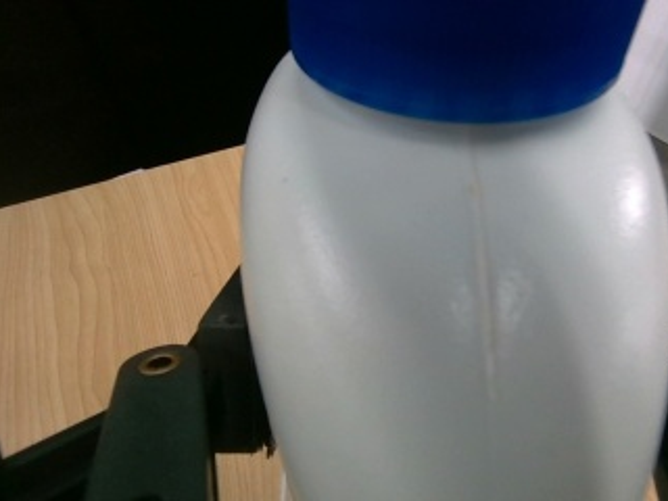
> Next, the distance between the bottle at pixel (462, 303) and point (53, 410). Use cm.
approximately 35.2 centimetres
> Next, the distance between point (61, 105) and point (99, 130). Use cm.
approximately 9.7 centimetres
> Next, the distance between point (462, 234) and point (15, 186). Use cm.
approximately 137.6 centimetres
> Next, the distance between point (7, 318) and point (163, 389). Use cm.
approximately 39.8 centimetres
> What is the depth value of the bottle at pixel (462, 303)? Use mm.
approximately 57 millimetres
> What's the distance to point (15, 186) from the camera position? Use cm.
approximately 117.3 centimetres
